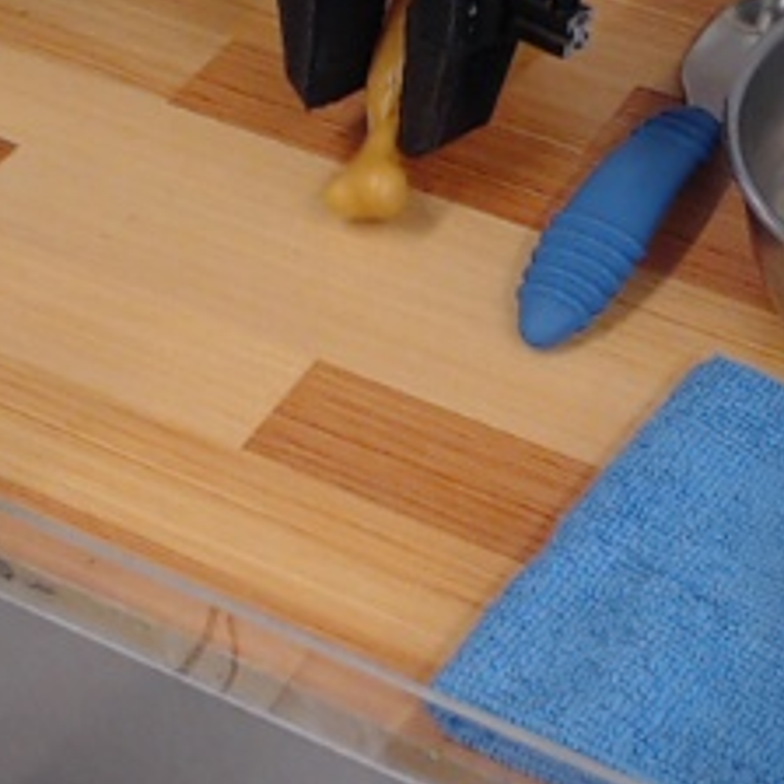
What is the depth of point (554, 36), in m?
0.48
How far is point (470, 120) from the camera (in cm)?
51.7
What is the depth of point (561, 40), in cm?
47.5
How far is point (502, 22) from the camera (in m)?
0.48
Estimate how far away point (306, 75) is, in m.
0.52
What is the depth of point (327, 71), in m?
0.52
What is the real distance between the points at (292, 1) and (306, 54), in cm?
1.3
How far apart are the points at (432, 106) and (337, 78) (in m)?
0.04
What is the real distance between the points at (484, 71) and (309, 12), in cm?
4.4
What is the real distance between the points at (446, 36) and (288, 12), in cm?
4.9
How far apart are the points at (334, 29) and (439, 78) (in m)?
0.04
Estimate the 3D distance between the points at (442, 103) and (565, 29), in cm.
3.7
